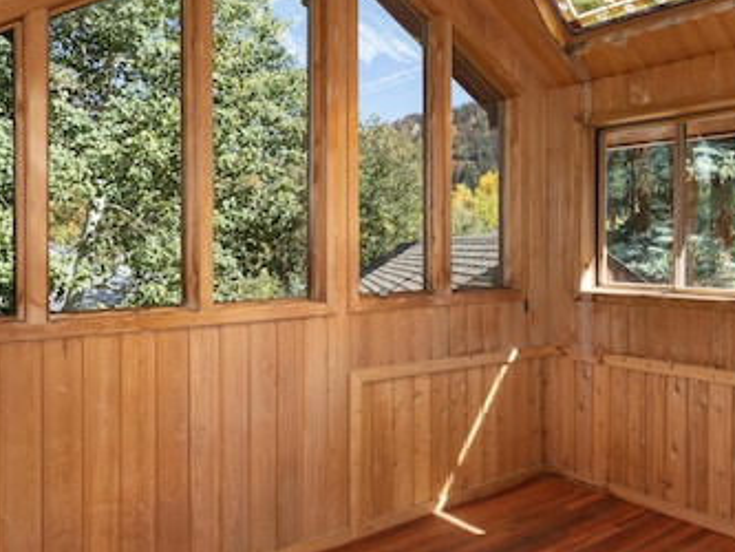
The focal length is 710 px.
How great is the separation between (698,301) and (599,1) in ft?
5.25

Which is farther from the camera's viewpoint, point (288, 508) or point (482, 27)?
point (482, 27)

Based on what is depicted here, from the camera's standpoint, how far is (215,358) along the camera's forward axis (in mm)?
3074

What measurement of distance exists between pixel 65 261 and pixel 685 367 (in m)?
2.83

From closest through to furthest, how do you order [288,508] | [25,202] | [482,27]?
[25,202] < [288,508] < [482,27]

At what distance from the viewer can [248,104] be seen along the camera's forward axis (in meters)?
3.21

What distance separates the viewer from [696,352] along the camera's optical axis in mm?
3391

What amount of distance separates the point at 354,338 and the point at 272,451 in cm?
63

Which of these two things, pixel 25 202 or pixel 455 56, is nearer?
pixel 25 202

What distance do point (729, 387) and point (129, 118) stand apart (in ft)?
9.60

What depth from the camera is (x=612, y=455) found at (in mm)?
3854

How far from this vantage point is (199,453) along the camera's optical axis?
305 centimetres

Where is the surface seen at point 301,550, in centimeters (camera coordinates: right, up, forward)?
(-28, -124, 331)

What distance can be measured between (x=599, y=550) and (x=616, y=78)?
8.10 feet

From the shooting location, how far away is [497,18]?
12.7 feet

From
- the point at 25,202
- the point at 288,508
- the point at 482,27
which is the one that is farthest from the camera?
the point at 482,27

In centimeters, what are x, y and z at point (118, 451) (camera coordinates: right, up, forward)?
(-91, -66, 288)

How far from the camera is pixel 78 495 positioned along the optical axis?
2.80 metres

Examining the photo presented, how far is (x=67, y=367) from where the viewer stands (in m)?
2.76

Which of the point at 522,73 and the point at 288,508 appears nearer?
the point at 288,508

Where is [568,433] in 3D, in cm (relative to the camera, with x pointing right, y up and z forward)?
(122, -95, 414)

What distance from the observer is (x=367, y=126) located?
3.55m

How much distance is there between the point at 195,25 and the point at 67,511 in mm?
1925
